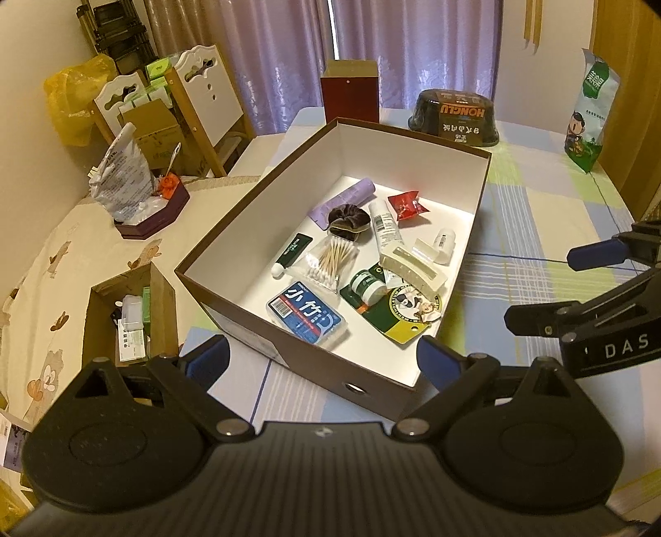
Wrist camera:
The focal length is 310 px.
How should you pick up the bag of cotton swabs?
Grip gently so the swabs don't bend.
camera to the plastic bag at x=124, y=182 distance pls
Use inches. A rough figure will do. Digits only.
36
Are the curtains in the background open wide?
No, they are drawn.
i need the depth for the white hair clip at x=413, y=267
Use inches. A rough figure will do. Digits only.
14
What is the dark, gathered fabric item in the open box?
It is a hair scrunchie.
